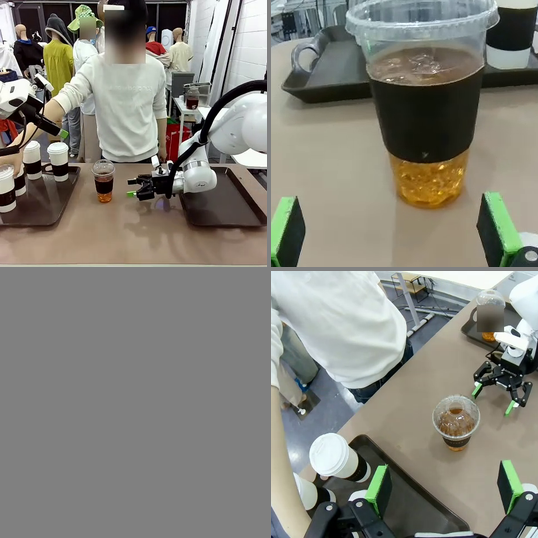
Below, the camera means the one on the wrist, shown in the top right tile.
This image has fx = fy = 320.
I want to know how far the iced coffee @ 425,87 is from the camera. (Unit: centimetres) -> 17.2 cm
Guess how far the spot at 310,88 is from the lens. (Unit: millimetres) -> 372 mm
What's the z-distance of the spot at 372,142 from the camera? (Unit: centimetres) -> 32.1 cm
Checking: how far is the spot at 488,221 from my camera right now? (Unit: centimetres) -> 12.1 cm
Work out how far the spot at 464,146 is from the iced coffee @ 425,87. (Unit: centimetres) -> 6.0 cm
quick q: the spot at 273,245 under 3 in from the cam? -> no
